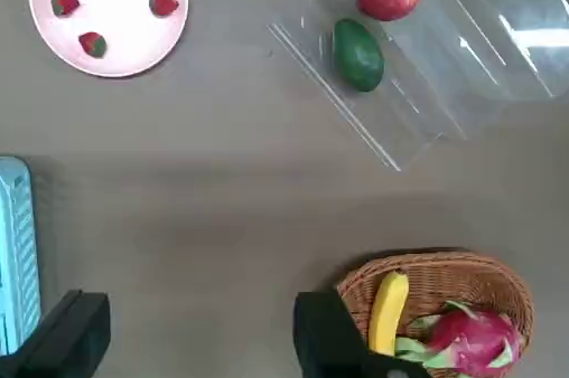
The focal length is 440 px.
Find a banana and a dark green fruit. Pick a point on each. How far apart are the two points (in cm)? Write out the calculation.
Banana: at (386, 309), depth ≈ 64.1 cm
Dark green fruit: at (357, 56), depth ≈ 54.0 cm
Offset in the image plane ≈ 35.9 cm
Depth offset = 64.1 - 54.0 = 10.1 cm
Straight-line distance = √(offset in the image plane² + depth offset²) = √(35.9² + 10.1²) = 37.3 cm
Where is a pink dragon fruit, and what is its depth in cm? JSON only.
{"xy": [470, 337], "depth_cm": 62.4}
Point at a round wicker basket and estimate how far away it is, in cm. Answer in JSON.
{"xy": [475, 275], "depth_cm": 68.2}
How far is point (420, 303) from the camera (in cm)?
70.1
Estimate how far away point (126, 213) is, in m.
0.63
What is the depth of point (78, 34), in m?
0.56
